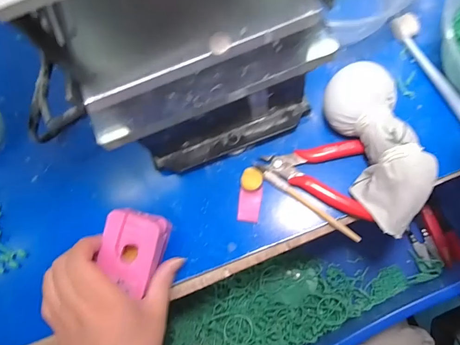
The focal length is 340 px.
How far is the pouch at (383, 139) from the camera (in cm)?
29.0
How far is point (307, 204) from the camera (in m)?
0.305
